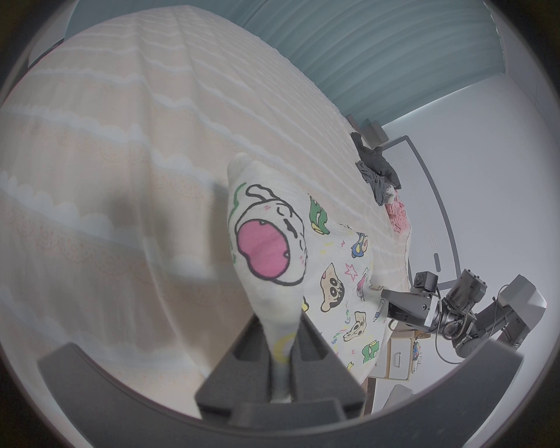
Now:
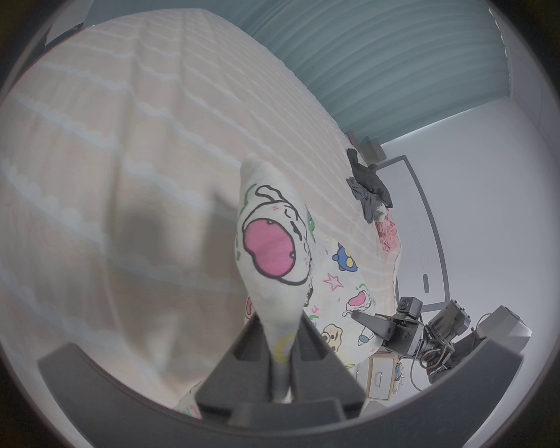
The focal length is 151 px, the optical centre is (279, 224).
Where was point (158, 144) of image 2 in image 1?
[187, 136]
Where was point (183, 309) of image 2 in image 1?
[242, 306]
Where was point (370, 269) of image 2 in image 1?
[386, 250]
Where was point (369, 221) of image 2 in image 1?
[380, 204]
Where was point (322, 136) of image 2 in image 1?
[327, 121]
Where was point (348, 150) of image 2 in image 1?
[352, 134]
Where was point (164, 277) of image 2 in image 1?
[219, 276]
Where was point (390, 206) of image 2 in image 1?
[399, 187]
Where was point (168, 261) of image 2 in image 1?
[221, 258]
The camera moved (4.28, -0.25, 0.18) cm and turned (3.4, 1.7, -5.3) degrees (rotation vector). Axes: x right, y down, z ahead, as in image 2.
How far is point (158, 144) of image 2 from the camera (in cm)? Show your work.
In image 1: (187, 136)
Lens distortion: too large to triangulate
Estimated depth: about 12.2 cm
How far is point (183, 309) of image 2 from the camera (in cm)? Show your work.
In image 1: (242, 306)
Lens distortion: too large to triangulate
Estimated depth: about 10.7 cm
